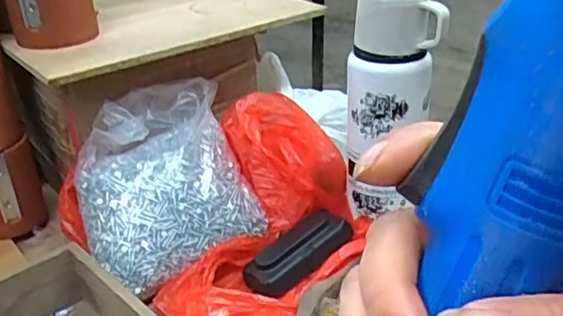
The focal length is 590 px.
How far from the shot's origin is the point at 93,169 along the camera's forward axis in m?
0.553

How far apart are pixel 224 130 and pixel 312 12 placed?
0.158m

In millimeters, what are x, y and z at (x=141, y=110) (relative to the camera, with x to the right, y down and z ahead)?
(-137, -47, 575)

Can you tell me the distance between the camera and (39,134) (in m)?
0.691

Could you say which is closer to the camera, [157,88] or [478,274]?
[478,274]

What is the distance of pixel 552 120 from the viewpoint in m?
0.131

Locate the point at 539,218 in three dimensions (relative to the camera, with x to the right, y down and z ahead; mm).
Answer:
(60, 14, 137)

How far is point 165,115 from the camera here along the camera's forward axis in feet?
1.933

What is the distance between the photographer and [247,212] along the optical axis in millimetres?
575

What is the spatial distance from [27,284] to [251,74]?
327 millimetres

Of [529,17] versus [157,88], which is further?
[157,88]

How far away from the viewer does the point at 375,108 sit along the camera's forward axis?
0.514m

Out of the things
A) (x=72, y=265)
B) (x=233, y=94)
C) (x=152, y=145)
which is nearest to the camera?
(x=72, y=265)

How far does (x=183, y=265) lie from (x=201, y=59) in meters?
0.220

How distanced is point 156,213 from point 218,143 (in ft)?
0.333

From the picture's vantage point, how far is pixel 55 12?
53.3cm

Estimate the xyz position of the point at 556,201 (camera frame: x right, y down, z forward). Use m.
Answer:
(0.063, 0.010, 0.135)

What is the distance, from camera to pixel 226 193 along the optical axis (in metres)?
0.562

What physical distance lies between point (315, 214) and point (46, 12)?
12.29 inches

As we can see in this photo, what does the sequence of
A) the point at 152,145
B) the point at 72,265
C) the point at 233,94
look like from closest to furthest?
the point at 72,265, the point at 152,145, the point at 233,94

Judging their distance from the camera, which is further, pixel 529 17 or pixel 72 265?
pixel 72 265

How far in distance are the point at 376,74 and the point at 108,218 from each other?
26.6 centimetres

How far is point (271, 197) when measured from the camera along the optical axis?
1.937 feet
